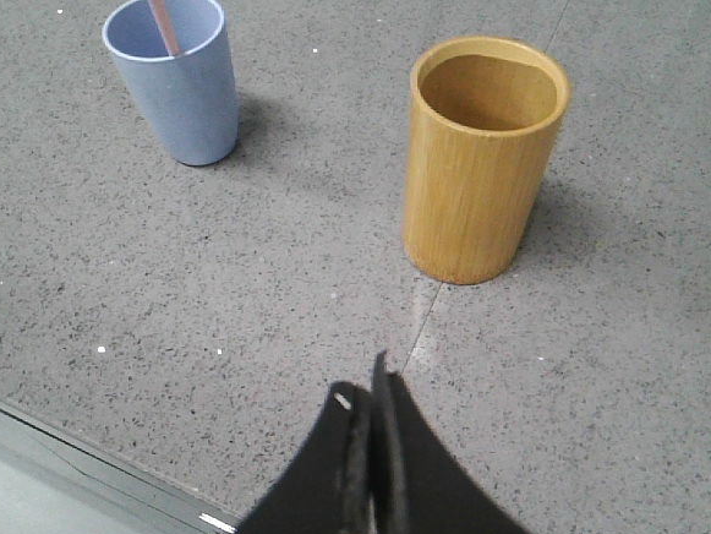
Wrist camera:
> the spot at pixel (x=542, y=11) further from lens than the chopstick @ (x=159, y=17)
Yes
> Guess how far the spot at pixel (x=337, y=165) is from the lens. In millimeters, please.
The camera is 463 millimeters from the spot at pixel (x=337, y=165).
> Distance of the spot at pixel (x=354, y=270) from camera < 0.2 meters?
No
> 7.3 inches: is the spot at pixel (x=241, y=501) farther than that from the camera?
Yes
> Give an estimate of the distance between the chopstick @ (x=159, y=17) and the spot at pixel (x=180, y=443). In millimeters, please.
Best guess: 245 millimeters.
